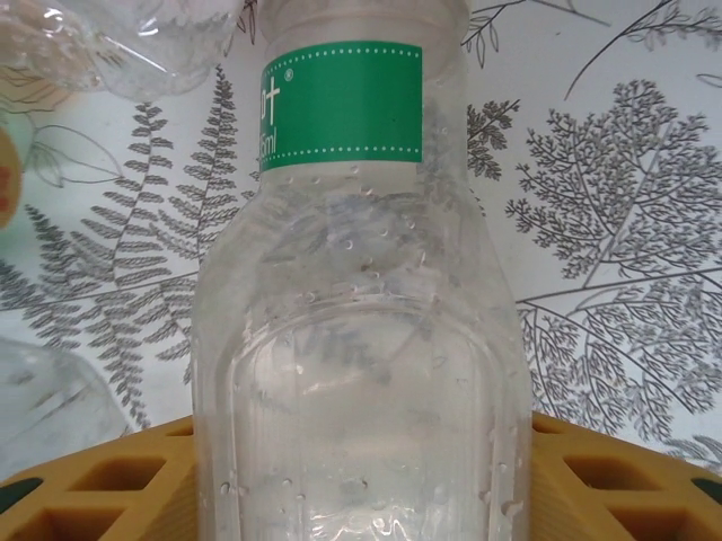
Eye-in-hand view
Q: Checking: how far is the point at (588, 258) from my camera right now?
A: About 5.1 inches.
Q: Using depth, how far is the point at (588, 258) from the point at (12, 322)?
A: About 6.8 inches.
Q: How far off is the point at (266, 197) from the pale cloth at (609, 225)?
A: About 4.1 inches.
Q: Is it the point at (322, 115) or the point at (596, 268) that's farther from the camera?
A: The point at (596, 268).
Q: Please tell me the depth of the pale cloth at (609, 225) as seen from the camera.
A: About 5.1 inches.
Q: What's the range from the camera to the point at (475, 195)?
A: About 5.0 inches.
